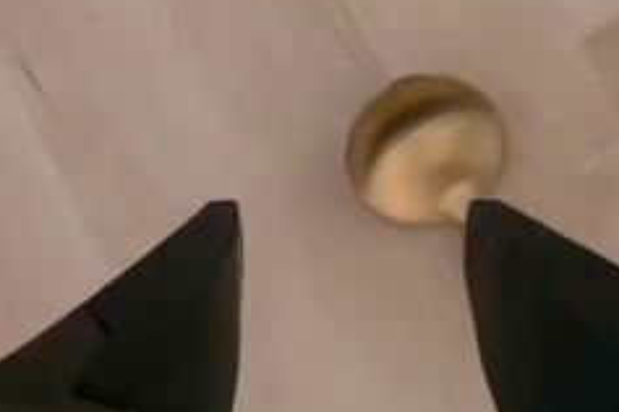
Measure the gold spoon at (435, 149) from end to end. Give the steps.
True span ≈ 3.9 cm
Edges: (348, 149), (505, 149)
Span in pixels = 505 - 348 = 157 px
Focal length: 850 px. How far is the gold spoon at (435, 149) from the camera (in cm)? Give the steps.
Depth = focal length × true span / span in pixels = 850 × 3.9 / 157 = 21.1 cm
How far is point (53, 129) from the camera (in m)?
0.23
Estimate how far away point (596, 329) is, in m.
0.07
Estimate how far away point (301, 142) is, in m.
0.22
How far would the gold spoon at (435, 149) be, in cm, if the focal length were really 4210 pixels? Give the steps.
Depth = focal length × true span / span in pixels = 4210 × 3.9 / 157 = 104.6 cm
